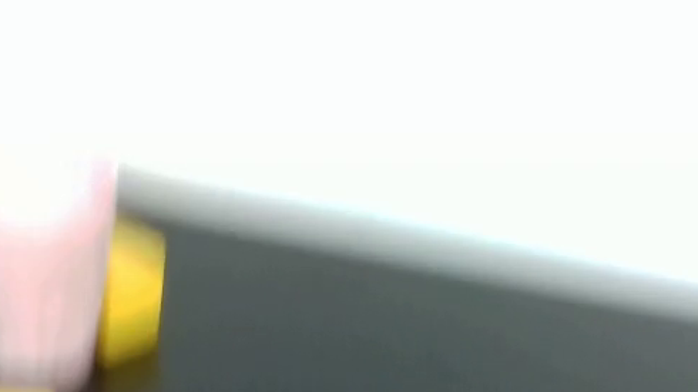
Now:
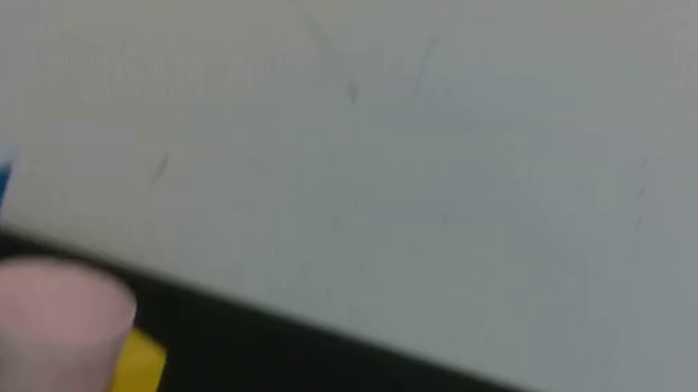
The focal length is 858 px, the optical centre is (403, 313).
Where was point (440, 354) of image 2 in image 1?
[455, 251]
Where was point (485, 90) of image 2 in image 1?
out of view
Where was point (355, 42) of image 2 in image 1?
out of view
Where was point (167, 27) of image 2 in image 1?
out of view
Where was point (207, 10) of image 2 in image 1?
out of view
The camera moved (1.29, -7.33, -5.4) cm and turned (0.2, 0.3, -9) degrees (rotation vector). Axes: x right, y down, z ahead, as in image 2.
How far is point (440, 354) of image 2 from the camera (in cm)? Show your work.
Same point in image 1: (455, 251)
Lens distortion: small
Without the rotation = (455, 251) rotated by (-0.2, -0.3, 9) degrees = (459, 263)
Disparity in y = 263 - 354 = -91 px
Pixels from centre = 263 - 313 = -50 px
Depth = (focal length * move down - pixels from centre * move ahead) / disparity = (858 * (-7.33) - (-50) * (-5.4)) / (-91) = (-6289.14 - 270) / (-91) = -6559.14 / (-91) = 72.1 cm
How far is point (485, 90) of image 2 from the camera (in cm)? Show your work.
Same point in image 1: out of view, so can't triangulate
Depth ≈ 61.4 cm
